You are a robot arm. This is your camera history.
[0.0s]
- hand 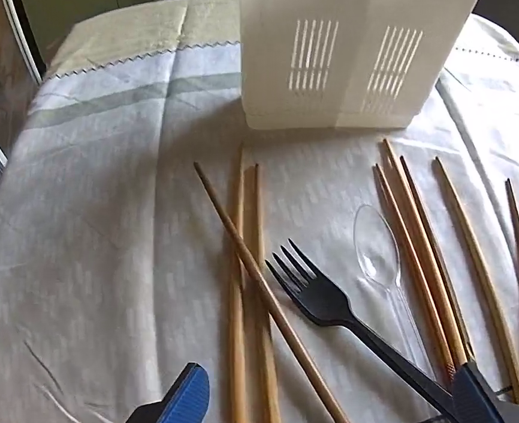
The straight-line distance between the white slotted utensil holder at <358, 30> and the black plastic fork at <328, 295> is 15.8 cm.
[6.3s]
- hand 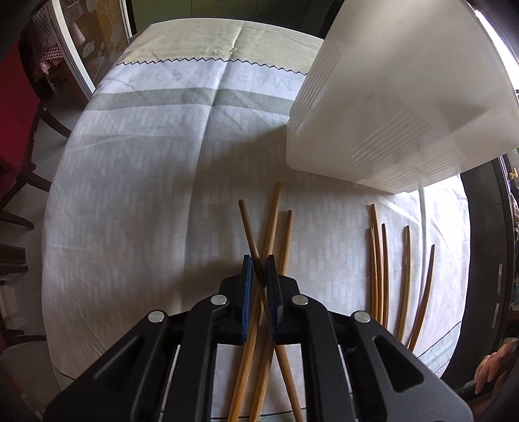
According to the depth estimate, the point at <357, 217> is 15.7 cm from the camera.
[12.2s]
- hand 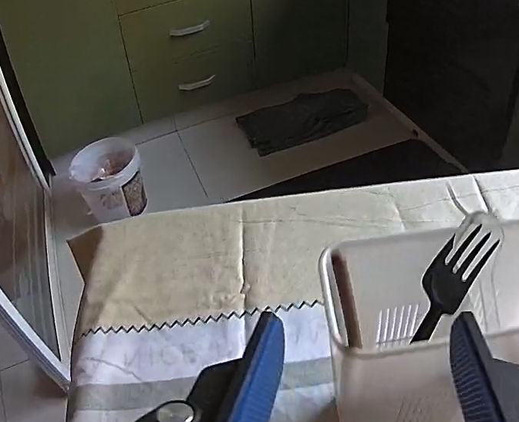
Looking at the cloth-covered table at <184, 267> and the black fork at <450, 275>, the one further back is the cloth-covered table.
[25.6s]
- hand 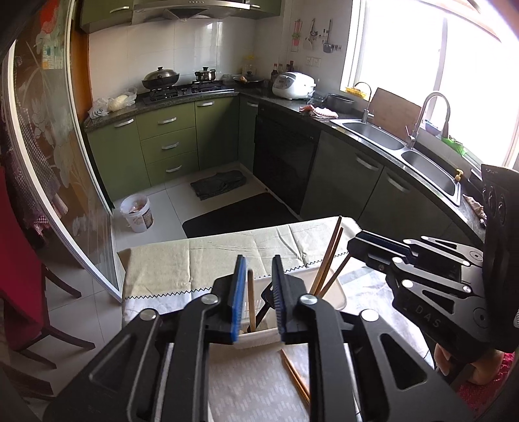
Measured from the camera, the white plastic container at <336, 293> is 21.8 cm away.
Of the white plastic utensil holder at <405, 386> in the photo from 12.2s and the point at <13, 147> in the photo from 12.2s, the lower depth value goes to the white plastic utensil holder at <405, 386> in the photo from 12.2s.
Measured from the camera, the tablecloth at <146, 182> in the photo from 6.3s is 13.0 cm away.
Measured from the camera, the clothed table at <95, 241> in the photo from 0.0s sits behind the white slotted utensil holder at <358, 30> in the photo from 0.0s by 3.1 cm.
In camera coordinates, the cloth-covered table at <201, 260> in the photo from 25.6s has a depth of 41.2 cm.
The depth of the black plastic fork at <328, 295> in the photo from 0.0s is 20.3 cm.
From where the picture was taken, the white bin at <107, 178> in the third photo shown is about 141.0 cm away.
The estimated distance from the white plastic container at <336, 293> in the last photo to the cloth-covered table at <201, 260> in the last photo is 29.1 cm.
